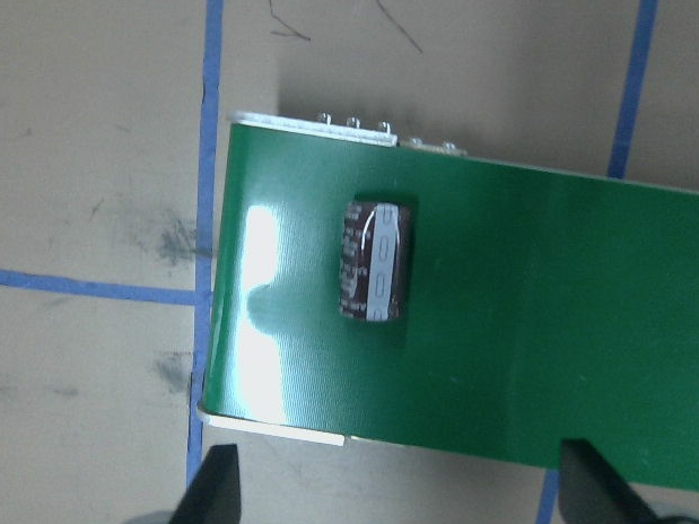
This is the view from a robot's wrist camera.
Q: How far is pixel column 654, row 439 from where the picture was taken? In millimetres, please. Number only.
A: 262
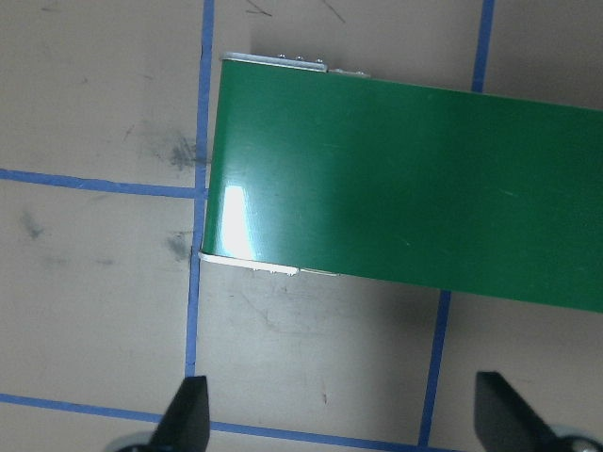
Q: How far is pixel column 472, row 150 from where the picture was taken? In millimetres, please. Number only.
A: 326
